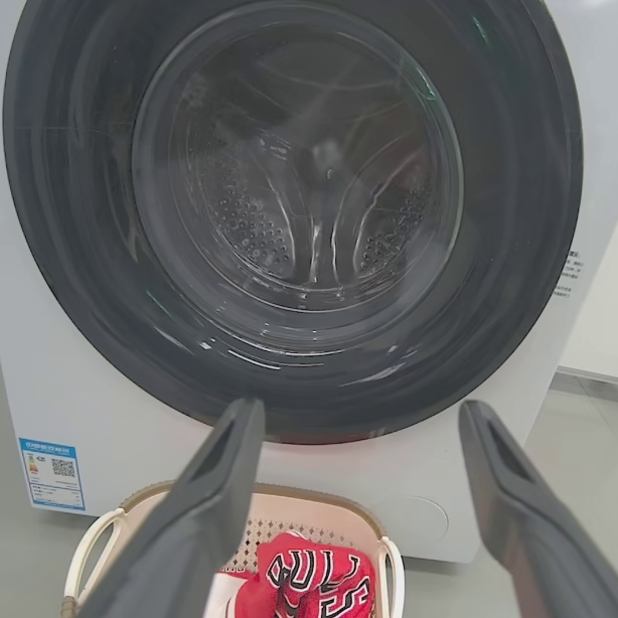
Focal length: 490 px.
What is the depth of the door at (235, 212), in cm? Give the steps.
True size ≈ 43.8 cm
Edges: (17, 212), (577, 212)
Size in pixels = 577 - 17 = 560 px
Distance = focal length * true size / size in pixels = 490 * 43.8 / 560 = 38.3 cm
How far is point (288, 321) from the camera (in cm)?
46.2
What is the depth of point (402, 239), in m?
0.44
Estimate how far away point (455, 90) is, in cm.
36.2
